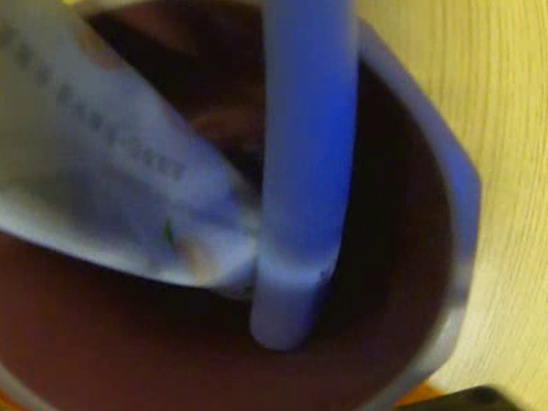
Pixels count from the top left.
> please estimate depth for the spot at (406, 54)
14.5 centimetres.
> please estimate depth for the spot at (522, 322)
15.6 centimetres.
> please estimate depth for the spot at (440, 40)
14.4 centimetres.
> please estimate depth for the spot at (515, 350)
15.8 centimetres.
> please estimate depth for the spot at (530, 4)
13.8 centimetres.
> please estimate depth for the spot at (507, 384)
16.0 centimetres.
